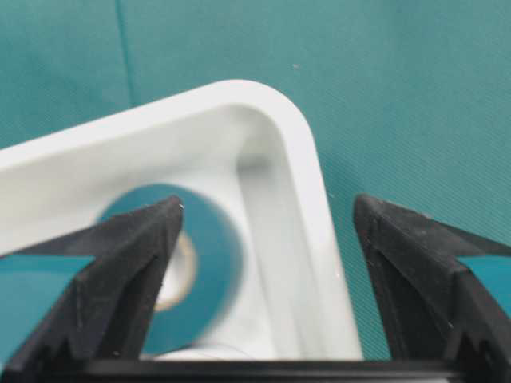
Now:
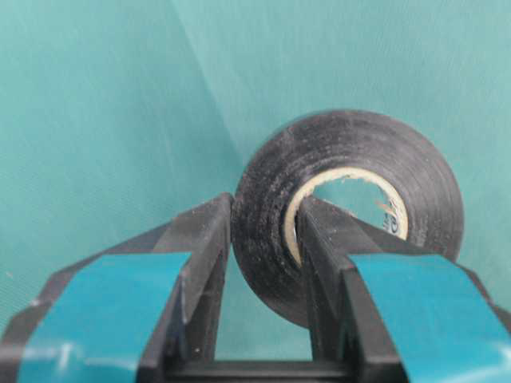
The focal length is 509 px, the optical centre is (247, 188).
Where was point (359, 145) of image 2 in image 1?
out of view
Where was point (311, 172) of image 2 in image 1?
out of view
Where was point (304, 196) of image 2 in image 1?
moved
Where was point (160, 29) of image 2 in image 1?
out of view
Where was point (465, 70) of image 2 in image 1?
out of view
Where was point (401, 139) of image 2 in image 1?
out of view
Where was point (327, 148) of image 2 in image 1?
out of view
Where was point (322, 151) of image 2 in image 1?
out of view
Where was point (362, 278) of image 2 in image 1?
on the gripper
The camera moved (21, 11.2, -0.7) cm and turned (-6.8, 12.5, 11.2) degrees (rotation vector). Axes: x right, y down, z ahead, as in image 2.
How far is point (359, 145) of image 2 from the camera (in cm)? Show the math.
Same point in image 1: out of view, so can't triangulate
Estimated depth ~ 13.5 cm
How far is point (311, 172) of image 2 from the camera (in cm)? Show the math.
Same point in image 1: out of view, so can't triangulate
Estimated depth ~ 13.6 cm
